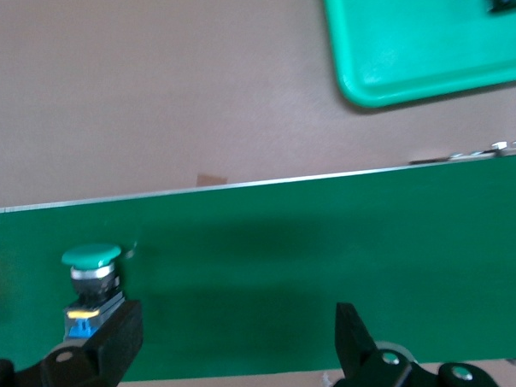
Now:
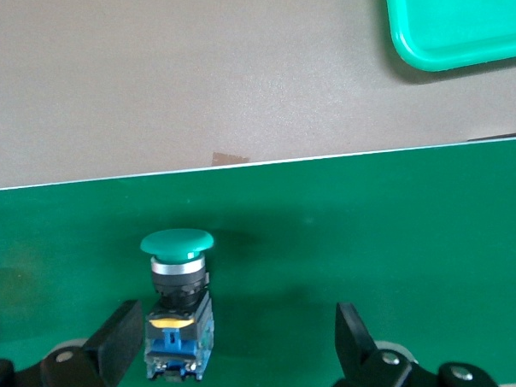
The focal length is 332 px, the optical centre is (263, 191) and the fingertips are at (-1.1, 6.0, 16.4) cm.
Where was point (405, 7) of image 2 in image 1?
[348, 55]
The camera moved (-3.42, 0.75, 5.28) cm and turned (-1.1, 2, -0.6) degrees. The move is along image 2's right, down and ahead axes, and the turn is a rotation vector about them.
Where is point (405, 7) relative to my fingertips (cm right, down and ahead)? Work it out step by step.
In image 1: (348, 55)
Lens distortion: small
Without the rotation = (348, 55) rotated by (1.1, -2, 0.6) degrees = (338, 50)
Disparity in x = 338 − 405 = -67 px
Pixels from centre = 338 − 263 = 75 px
Depth = (focal length × move right − pixels from centre × move ahead) ÷ disparity = (332 × (-3.42) − 75 × 5.28) ÷ (-67) = (-1135.44 − 396) ÷ (-67) = -1531.44 ÷ (-67) = 22.9 cm
Right of the camera ≈ 10.0 cm
Down from the camera ≈ -12.8 cm
Offset = (right, down, depth) − fingertips = (10.0, -12.8, 22.9) − (-1.1, 6.0, 16.4) = (11.1, -18.8, 6.5) cm
Would the fingertips close on that exact spot? no
